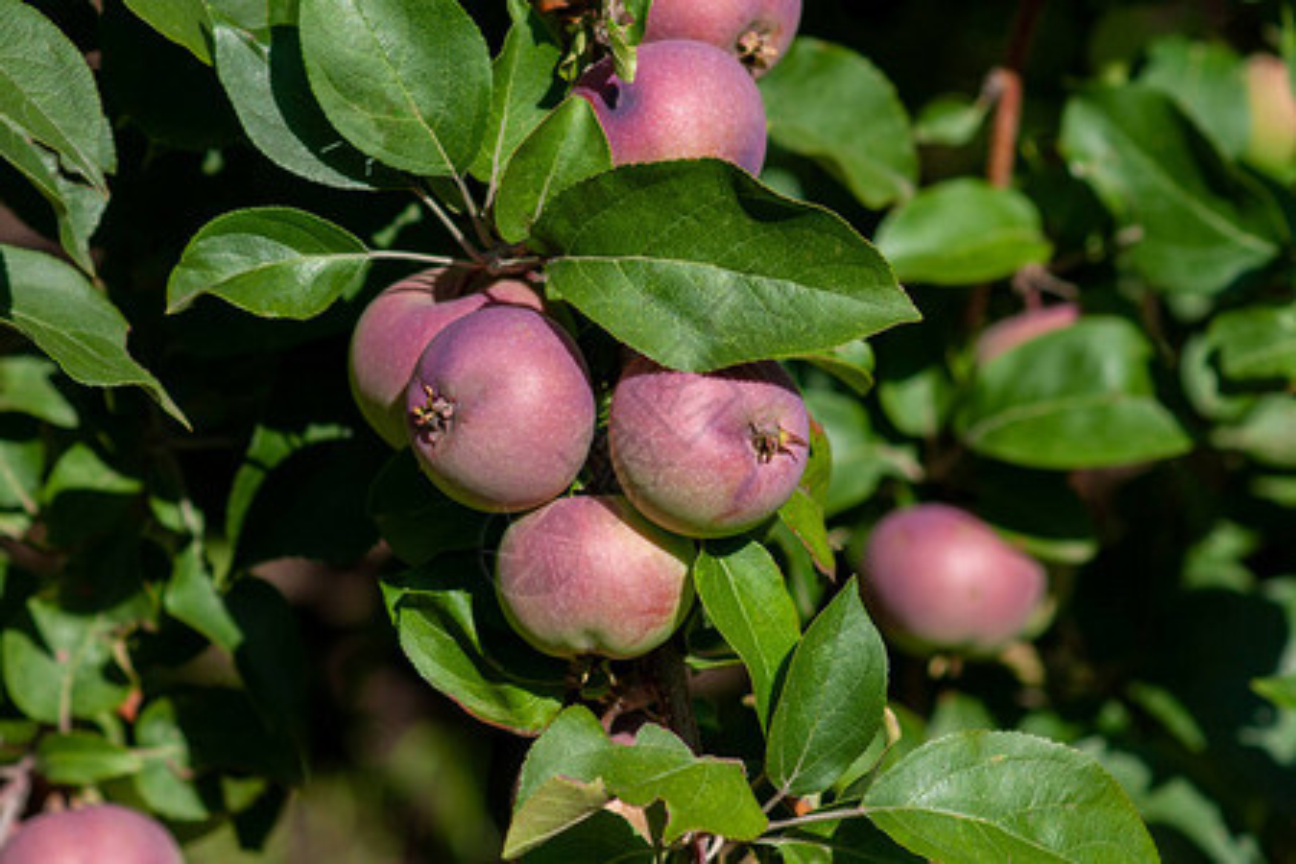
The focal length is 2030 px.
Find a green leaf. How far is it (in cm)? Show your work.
Location: (712, 266)
Endpoints: (534, 231), (917, 312)
Size in pixels = sqrt((917 - 534)^2 + (312 - 231)^2) = 391 px
Real size: about 8.2 cm
Depth = focal length * real size / size in pixels = 2030 * 8.2 / 391 = 42.6 cm
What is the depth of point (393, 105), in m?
0.452
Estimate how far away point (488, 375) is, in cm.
42.5
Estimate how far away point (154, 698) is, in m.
0.620
